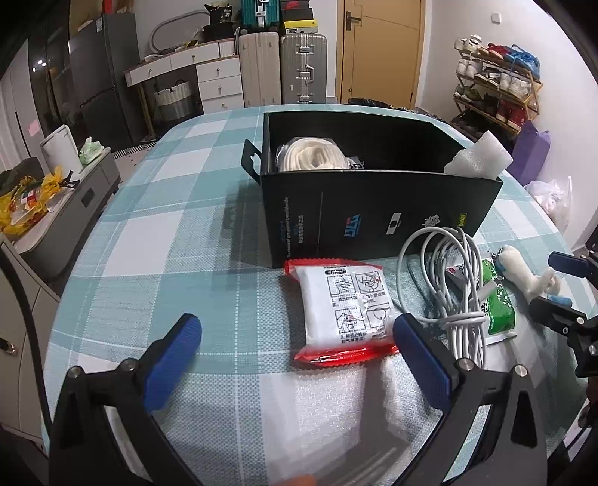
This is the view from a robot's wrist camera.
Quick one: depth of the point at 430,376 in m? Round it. The estimated depth of the point at 430,376 from the camera is 0.07 metres.
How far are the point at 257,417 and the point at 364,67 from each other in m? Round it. Straight-line distance, the point at 257,417 to the point at 364,67: 2.57 metres.
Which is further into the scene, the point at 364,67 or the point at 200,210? Comparing the point at 364,67 with the point at 200,210, the object at greater depth is the point at 364,67.
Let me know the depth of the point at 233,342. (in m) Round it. From the viewpoint of this photo, the point at 233,342 is 0.12 metres away.
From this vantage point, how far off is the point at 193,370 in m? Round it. Seen from the camera, the point at 193,370 lies at a depth of 0.11 metres.
